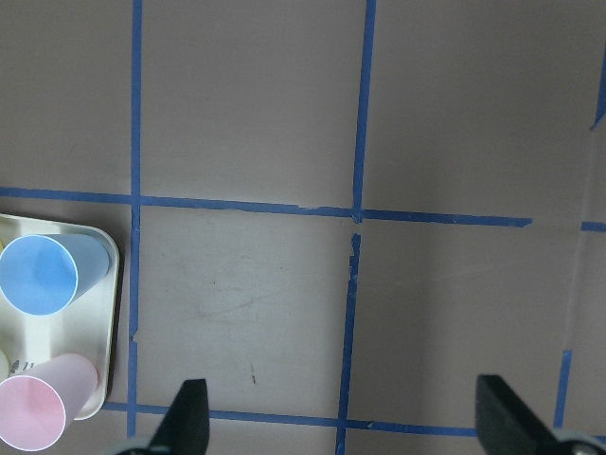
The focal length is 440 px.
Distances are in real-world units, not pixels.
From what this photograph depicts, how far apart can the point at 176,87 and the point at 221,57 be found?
0.186 ft

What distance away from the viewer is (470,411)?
0.494 metres

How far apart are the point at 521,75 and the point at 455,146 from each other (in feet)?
0.317

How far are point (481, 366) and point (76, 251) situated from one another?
17.24 inches

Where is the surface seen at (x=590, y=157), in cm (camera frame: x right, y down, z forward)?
(29.8, -7.5, 45.8)

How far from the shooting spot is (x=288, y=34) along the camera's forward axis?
1.487ft

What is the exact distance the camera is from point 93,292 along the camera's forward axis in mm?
486

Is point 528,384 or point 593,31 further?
point 528,384

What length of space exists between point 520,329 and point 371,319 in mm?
163

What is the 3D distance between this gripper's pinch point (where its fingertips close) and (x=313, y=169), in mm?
331

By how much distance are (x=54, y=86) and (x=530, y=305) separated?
0.564 meters

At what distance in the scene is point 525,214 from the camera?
1.532 ft

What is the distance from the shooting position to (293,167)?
0.468 metres

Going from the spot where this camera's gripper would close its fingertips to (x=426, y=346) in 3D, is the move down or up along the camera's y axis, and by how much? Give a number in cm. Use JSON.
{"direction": "down", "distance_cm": 7.2}

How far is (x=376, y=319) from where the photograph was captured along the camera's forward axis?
0.485 meters

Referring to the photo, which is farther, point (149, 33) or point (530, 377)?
point (530, 377)

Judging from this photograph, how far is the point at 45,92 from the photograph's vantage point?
0.467 m

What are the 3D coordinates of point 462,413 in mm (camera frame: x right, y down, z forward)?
(177, 208, 494)

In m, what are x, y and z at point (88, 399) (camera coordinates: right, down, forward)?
(-0.235, 0.184, 0.473)

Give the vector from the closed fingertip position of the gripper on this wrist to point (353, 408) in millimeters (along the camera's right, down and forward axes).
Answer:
(42, 145, 337)

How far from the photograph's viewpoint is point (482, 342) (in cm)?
48.4

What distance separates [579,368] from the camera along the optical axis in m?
0.484

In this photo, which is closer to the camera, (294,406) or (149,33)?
(149,33)

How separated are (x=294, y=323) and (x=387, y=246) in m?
0.134

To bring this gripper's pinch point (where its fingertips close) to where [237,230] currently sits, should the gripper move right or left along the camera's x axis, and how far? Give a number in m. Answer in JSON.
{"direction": "left", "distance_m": 0.087}
